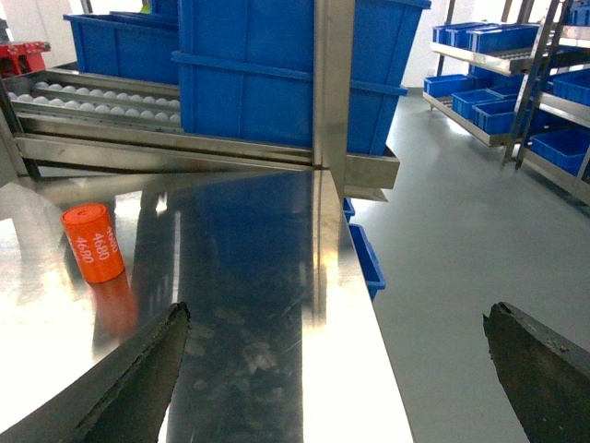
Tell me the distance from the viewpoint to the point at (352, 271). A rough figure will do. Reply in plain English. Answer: In camera coordinates, the point at (352, 271) has a depth of 18 inches.
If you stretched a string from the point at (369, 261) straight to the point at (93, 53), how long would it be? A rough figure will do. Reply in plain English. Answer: Between the point at (369, 261) and the point at (93, 53), the distance is 43 inches.
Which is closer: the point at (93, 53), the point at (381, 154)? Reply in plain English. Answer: Of the point at (93, 53) and the point at (381, 154), the lower depth value goes to the point at (381, 154).
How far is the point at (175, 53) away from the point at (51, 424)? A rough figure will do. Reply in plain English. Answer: The direct distance between the point at (175, 53) and the point at (51, 424) works out to 31 inches.
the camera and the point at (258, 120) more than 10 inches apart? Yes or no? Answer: yes
